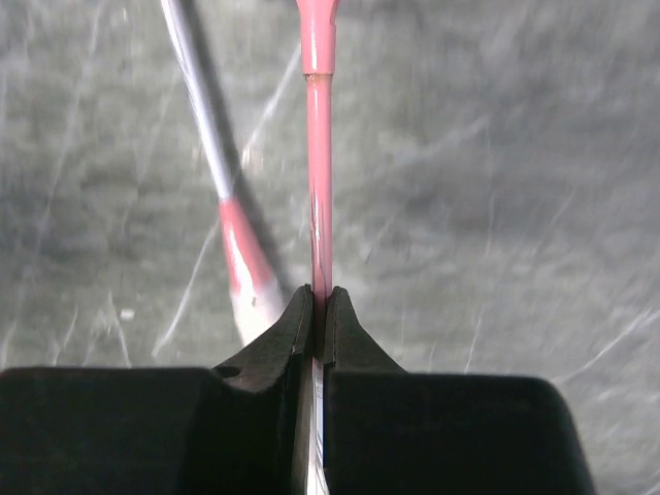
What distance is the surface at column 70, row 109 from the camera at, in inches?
Approximately 6.9 in.
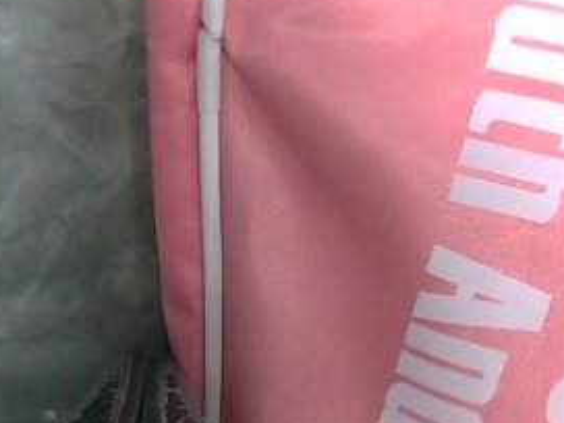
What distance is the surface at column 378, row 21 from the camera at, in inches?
Approximately 4.8 in.
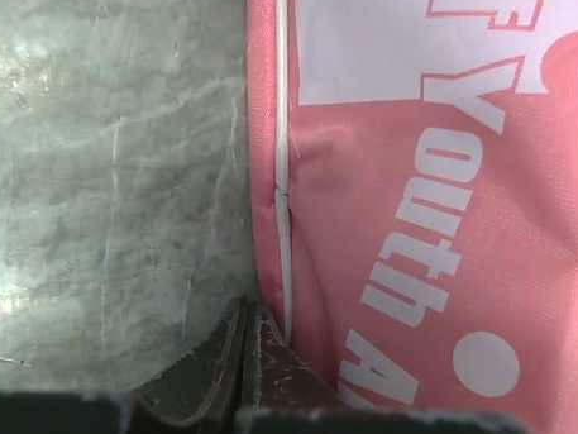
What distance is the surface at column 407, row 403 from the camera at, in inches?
Approximately 4.4 in.
